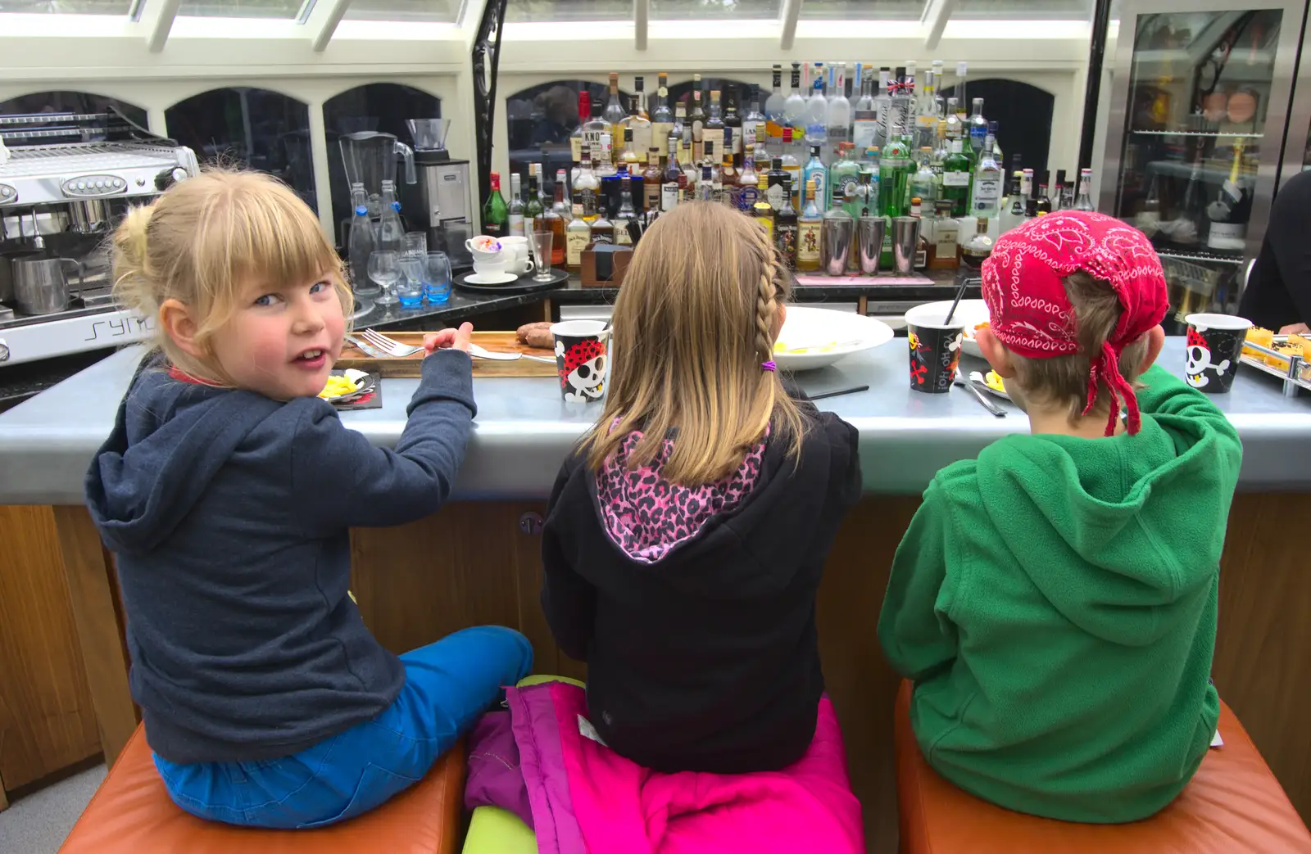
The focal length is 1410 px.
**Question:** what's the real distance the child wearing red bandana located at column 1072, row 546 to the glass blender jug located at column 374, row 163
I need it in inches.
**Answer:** I'd say 81.7 inches.

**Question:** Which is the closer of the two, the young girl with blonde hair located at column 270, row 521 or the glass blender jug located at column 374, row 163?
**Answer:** The young girl with blonde hair is closer to the camera.

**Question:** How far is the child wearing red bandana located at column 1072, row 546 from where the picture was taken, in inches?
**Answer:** The child wearing red bandana located at column 1072, row 546 sits about 50.3 inches away.

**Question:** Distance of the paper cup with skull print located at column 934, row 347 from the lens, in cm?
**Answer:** The depth is 157.6 centimeters.

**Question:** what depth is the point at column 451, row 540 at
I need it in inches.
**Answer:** Looks like 65.8 inches.

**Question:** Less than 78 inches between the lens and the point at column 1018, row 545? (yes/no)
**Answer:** Yes

